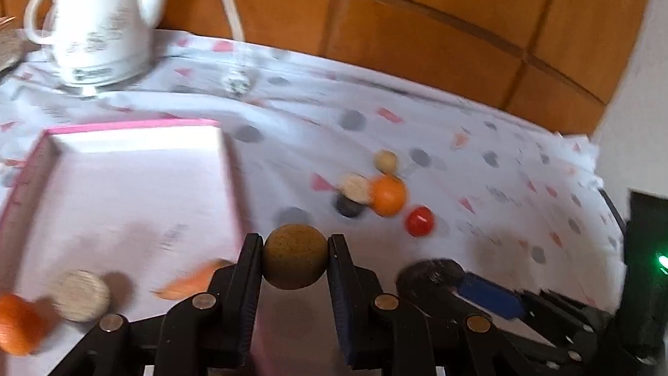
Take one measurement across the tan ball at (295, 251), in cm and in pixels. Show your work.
Actual span ≈ 2.5 cm
Edge pixels: (295, 224), (295, 289)
Span in pixels = 289 − 224 = 65 px
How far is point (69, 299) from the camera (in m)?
0.13
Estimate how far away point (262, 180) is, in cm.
27.6
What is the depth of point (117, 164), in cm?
25.4
